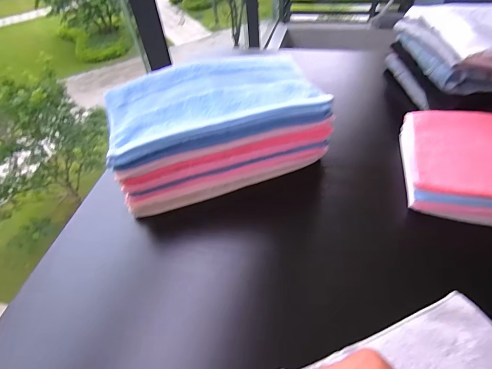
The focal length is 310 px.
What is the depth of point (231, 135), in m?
0.457
